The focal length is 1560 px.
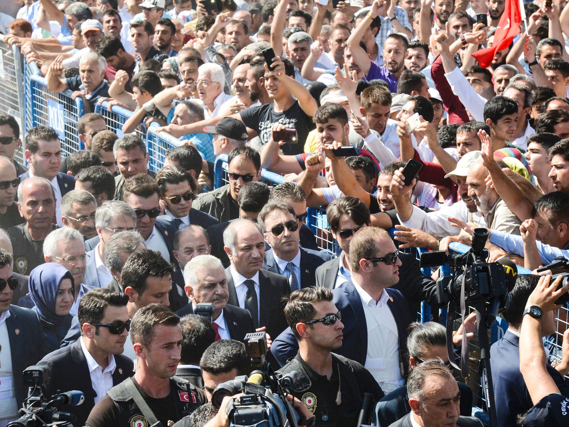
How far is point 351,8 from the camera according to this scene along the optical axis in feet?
85.4

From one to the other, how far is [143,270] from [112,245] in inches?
41.3

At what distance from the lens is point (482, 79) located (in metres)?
17.3

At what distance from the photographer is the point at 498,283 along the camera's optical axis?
7.58 m

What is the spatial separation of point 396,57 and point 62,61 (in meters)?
5.42

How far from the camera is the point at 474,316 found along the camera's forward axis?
384 inches

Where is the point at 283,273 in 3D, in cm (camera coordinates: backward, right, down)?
(-1227, -1, 47)

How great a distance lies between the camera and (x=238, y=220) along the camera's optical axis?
12078 millimetres

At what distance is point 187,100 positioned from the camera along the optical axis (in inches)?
699

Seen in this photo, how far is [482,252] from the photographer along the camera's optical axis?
26.0 feet

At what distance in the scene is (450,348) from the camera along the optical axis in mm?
7750

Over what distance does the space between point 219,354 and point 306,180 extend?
4.40 meters

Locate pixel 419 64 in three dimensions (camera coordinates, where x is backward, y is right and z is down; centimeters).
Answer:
(-2017, 174, -192)

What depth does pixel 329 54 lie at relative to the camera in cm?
2395

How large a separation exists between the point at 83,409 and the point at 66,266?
273 centimetres

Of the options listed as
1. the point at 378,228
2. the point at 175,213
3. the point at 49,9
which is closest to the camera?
the point at 378,228

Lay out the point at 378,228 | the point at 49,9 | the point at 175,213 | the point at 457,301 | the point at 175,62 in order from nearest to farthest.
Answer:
the point at 457,301, the point at 378,228, the point at 175,213, the point at 175,62, the point at 49,9

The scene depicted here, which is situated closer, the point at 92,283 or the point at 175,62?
the point at 92,283

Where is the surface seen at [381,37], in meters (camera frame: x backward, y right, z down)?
(-25.22, 1.57, -2.84)

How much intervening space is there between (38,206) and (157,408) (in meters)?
5.73

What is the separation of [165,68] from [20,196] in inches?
239

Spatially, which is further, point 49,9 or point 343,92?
point 49,9

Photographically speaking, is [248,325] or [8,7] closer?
[248,325]
